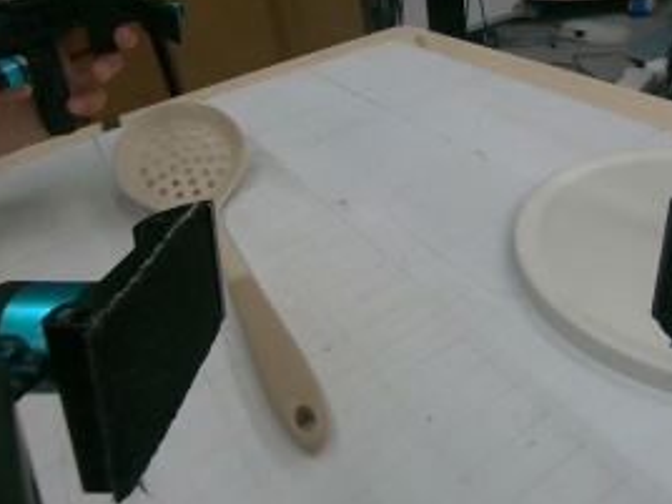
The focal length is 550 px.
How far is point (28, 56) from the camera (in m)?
0.32
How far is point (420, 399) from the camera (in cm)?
25.3
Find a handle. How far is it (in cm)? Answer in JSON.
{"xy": [289, 387], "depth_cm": 25.0}
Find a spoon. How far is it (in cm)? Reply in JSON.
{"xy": [179, 146], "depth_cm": 46.0}
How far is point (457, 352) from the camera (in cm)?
27.3
